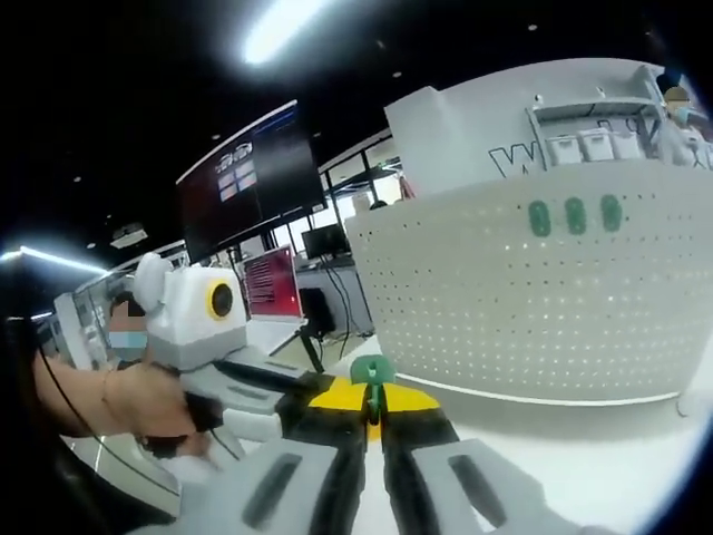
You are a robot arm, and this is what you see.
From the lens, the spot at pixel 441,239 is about 337mm away.
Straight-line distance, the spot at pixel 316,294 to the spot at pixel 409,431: 2723mm.
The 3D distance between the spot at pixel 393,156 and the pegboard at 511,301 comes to 3833mm.
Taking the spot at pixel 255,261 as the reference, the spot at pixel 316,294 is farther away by 1888mm.
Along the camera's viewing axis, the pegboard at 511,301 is 292mm out.
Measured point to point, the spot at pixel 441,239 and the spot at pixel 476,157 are 2621mm apart.
